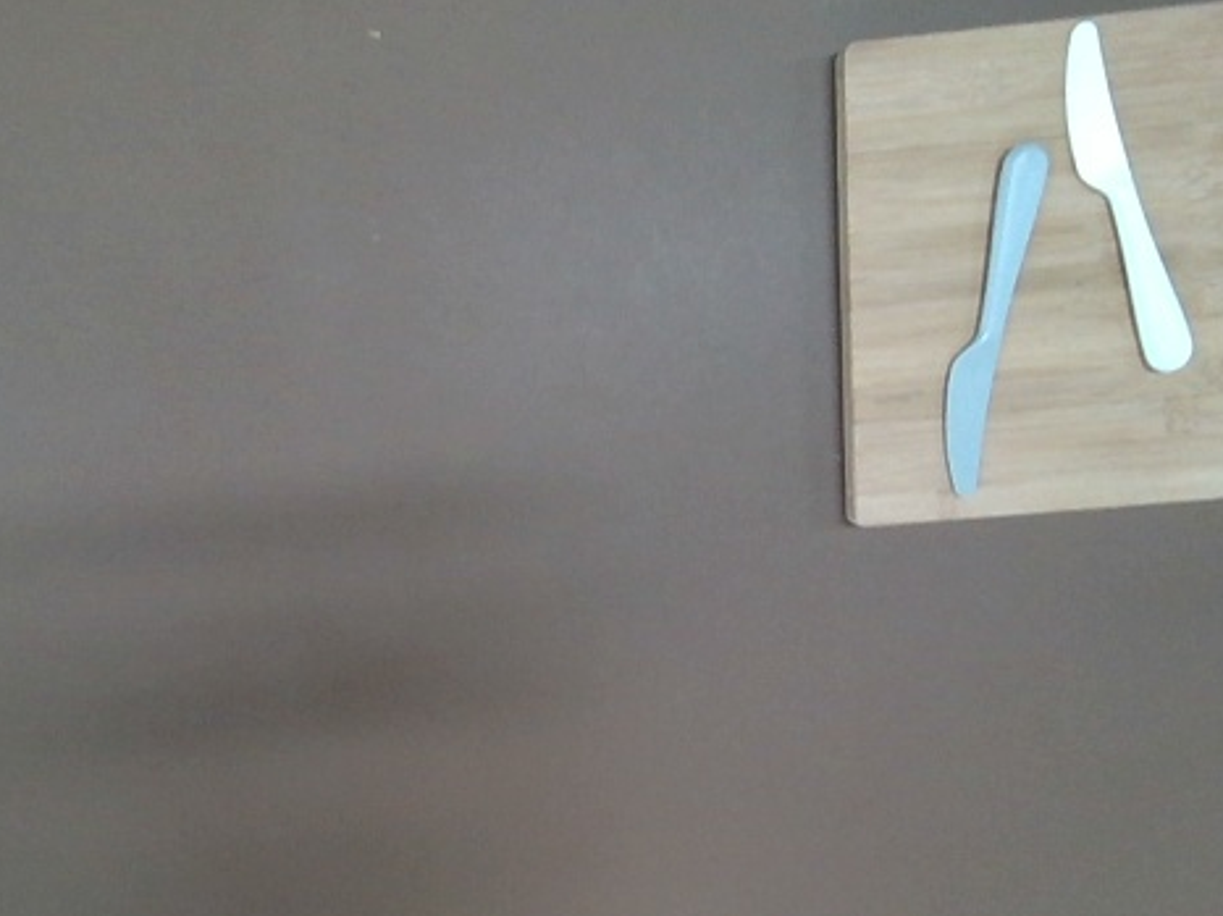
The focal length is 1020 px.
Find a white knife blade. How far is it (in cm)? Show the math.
Position in the image: (1093, 119)
Edge pixels: (1068, 42), (1170, 370)
Size in the image = √((1170 - 1068)² + (370 - 42)²) = 343 px
True size ≈ 16.9 cm
Depth = focal length × true size / size in the image = 1020 × 16.9 / 343 = 50.3 cm
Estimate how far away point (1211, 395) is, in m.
0.513
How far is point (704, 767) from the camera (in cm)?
57.7
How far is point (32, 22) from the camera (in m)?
0.514
